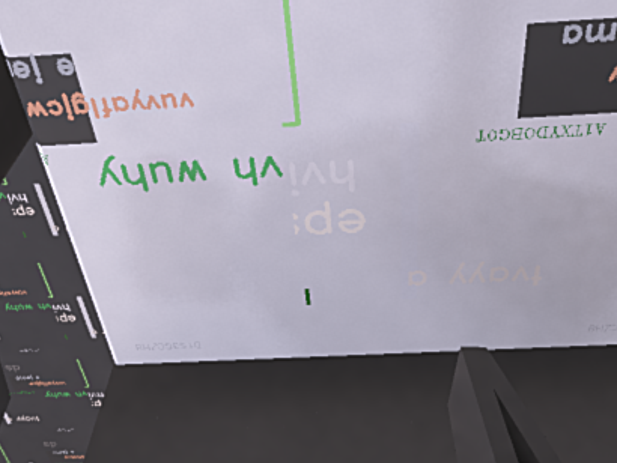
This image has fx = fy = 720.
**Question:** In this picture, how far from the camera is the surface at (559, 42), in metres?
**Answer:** 0.186

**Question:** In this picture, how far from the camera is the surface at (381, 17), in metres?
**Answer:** 0.183

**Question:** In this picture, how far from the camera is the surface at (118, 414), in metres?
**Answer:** 0.278

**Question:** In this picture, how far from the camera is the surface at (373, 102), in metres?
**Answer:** 0.199

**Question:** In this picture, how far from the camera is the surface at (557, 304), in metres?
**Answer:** 0.245

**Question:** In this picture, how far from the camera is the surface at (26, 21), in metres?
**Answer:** 0.186

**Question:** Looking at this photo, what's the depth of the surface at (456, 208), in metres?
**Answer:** 0.221

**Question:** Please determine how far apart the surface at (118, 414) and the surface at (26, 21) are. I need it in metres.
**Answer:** 0.155

